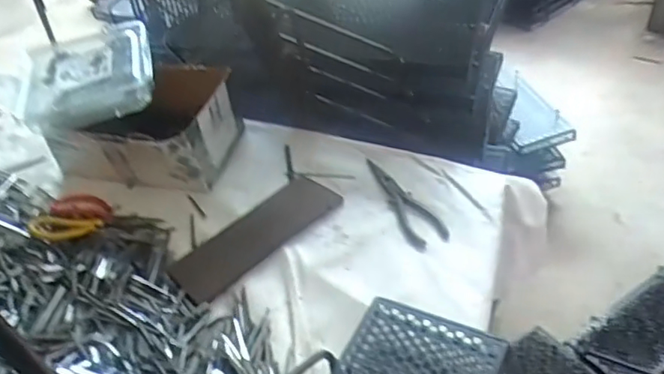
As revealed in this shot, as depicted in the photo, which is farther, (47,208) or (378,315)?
(47,208)

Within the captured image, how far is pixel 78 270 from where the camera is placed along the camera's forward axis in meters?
0.769

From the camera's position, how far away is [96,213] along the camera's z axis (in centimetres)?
86.0

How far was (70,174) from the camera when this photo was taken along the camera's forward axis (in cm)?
94.5

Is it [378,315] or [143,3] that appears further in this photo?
[143,3]

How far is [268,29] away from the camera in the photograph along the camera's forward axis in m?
0.827

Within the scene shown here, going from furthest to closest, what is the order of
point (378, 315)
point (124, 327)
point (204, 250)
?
point (204, 250) > point (124, 327) > point (378, 315)

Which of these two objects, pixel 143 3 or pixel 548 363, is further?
pixel 143 3

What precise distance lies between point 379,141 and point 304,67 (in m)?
0.209

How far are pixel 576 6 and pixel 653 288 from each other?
1.495 meters

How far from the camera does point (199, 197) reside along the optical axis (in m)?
0.877

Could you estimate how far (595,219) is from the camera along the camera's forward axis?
1.529m

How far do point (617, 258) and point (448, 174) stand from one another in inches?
31.00

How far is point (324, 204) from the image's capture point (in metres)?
0.844

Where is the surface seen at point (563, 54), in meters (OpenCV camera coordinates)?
(0.821, -0.472, 2.045)

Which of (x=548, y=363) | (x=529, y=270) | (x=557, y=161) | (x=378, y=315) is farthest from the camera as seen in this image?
(x=557, y=161)

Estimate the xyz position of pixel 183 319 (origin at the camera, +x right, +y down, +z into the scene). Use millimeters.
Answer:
(-187, 166, 713)

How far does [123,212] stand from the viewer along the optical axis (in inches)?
34.86

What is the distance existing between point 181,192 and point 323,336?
34.1 cm

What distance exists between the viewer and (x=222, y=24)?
95.8 cm

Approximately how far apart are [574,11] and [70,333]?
2285 mm

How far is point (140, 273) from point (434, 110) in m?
0.521

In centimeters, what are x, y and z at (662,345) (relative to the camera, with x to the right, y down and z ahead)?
(63.8, 30.5, 115.2)
